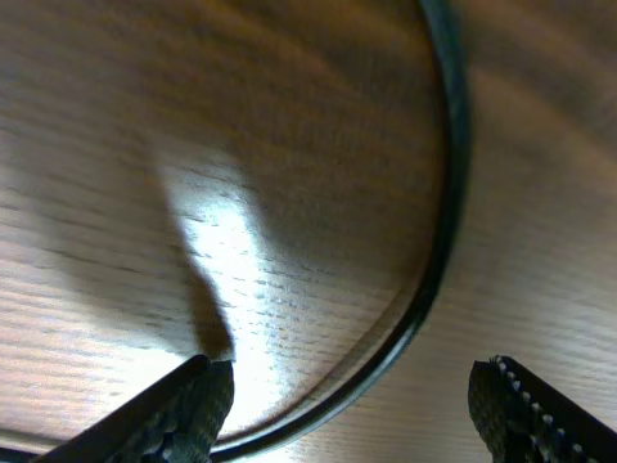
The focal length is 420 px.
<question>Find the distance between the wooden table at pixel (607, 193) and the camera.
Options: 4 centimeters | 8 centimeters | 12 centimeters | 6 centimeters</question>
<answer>8 centimeters</answer>
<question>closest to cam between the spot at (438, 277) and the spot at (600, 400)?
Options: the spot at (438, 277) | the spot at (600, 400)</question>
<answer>the spot at (438, 277)</answer>
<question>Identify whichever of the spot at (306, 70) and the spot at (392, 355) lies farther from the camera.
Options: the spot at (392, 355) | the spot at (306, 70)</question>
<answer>the spot at (392, 355)</answer>
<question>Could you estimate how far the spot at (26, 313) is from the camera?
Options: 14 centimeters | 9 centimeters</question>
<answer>9 centimeters</answer>
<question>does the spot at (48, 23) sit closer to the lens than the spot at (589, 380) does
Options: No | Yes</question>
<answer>Yes</answer>
